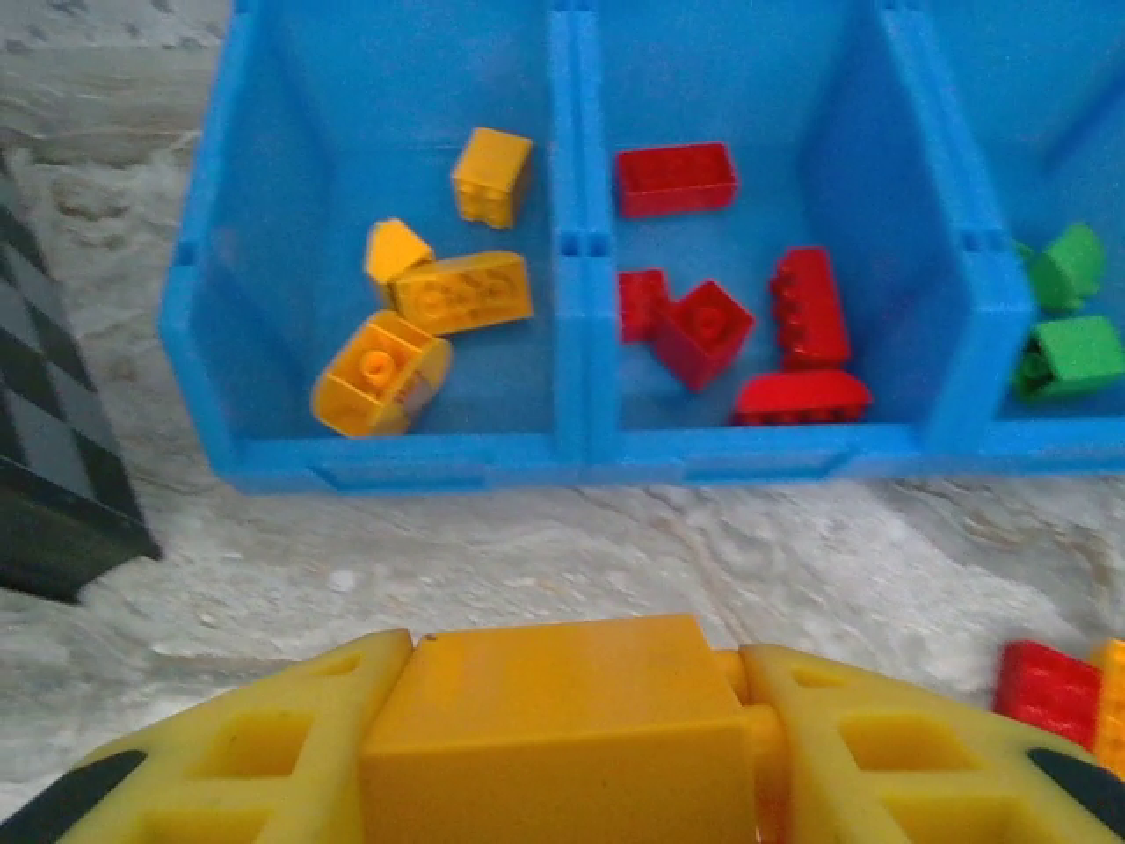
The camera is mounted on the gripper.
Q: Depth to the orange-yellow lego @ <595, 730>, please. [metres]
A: Approximately 0.070 m.
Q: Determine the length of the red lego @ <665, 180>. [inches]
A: Estimated 2.6 in.
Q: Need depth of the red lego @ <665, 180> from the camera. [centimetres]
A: Approximately 38.4 cm.
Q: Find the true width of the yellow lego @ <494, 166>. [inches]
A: Probably around 1.5 in.
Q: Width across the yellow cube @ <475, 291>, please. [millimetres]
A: About 36 mm, judging by the image.
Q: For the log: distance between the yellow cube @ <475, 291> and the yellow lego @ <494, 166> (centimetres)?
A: ~7.6 cm
